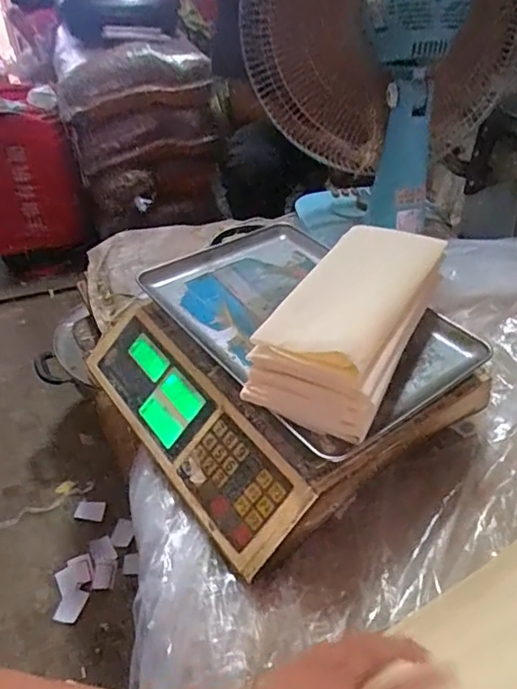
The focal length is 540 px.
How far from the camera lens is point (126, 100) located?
155.1 centimetres

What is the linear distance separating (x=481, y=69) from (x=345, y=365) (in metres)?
0.66

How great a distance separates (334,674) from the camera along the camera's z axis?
359 mm

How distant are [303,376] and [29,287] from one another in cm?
138.8

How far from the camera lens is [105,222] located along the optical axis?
1.83 m

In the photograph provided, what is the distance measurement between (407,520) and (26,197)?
1.66 meters

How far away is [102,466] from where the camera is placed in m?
1.12

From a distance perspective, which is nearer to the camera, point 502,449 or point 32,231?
point 502,449

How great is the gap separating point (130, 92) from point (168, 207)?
36.0 centimetres

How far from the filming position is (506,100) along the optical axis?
88.3cm

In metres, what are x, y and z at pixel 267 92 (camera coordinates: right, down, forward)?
(0.015, -0.414, 0.892)

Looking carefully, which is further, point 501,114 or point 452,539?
point 501,114

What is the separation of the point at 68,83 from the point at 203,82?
367 mm

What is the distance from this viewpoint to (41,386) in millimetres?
1354

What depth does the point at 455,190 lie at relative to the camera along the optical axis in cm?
96.7

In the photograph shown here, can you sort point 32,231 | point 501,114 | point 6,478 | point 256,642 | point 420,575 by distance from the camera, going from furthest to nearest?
point 32,231 → point 6,478 → point 501,114 → point 420,575 → point 256,642

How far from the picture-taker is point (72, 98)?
1.54 m

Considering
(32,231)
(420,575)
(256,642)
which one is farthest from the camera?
(32,231)

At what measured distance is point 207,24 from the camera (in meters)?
1.70

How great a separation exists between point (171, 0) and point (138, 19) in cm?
11.9

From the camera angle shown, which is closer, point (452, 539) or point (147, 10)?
point (452, 539)

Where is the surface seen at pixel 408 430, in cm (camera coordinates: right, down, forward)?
(14.2, 8.1, 51.3)

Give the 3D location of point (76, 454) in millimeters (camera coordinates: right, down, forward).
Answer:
(-392, 237, 1173)
